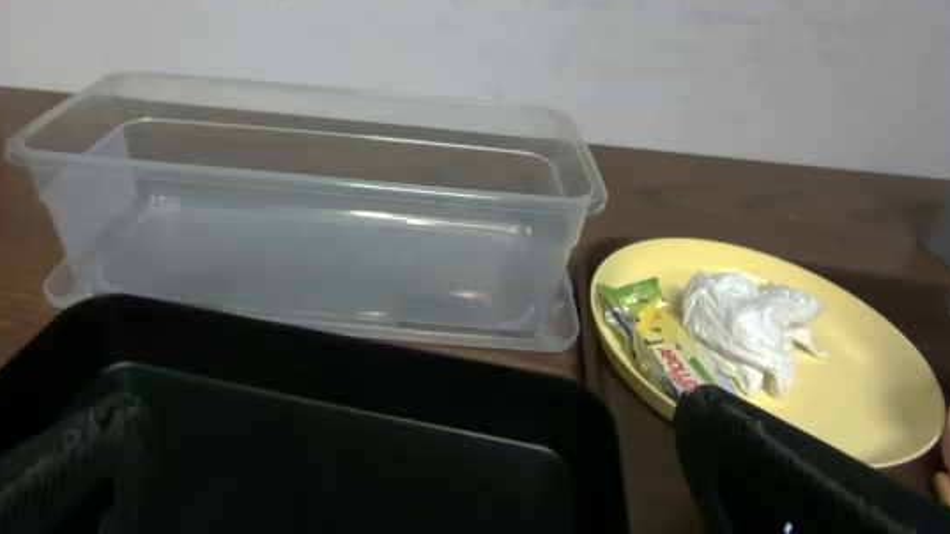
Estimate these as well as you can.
Coming at the tissue from the side nearest the gripper: is that from the right or left in the image?
left
For someone facing the lens head-on, which arm, left or right, would have to reach across their body to touch the wrapper?
right
To drag the tissue away from the centre of the photo, which way should it be pulled, right or left?
right
